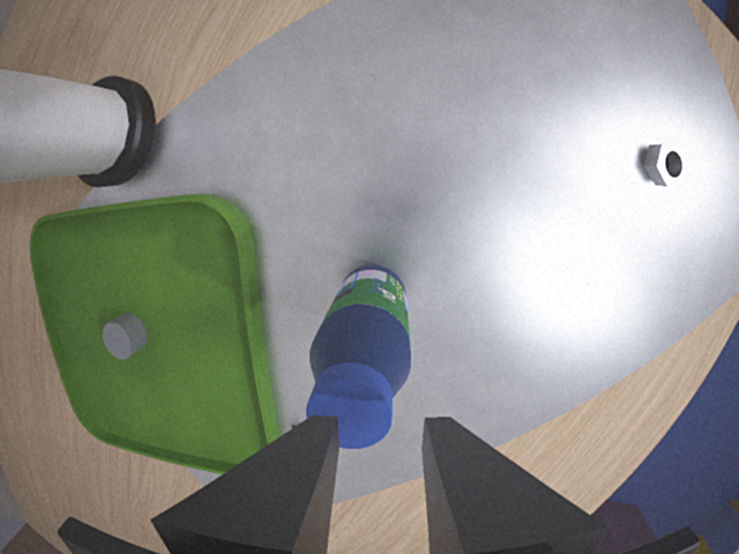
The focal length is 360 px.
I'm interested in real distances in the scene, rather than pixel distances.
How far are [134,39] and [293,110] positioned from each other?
0.543 feet

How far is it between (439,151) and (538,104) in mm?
78

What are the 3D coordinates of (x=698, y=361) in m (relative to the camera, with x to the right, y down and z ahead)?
(0.321, 0.083, 0.242)

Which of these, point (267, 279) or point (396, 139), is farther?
point (267, 279)

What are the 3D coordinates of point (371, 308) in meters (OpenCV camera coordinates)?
(0.001, 0.014, 0.159)

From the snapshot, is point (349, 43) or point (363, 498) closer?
point (349, 43)

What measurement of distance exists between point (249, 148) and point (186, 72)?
0.277 ft

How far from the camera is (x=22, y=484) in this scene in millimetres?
414

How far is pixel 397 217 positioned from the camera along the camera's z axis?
0.23m

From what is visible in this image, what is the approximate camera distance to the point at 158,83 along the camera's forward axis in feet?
0.71

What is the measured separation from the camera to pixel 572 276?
0.23m

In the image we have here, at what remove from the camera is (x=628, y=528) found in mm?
967

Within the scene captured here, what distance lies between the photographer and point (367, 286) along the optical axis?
0.19 metres

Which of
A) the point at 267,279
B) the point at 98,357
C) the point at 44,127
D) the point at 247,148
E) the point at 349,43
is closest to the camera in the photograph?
the point at 44,127

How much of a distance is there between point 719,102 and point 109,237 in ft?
1.77

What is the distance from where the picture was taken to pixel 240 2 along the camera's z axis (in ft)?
0.65

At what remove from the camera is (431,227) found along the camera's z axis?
0.23m
